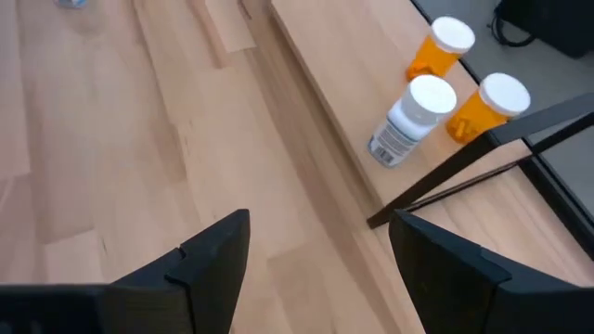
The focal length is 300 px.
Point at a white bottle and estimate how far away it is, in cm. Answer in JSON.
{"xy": [425, 103], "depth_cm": 23.4}
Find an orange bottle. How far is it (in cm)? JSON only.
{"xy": [499, 101], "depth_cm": 27.1}
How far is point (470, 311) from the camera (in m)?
0.066
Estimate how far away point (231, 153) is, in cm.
33.5
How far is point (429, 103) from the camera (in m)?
0.235
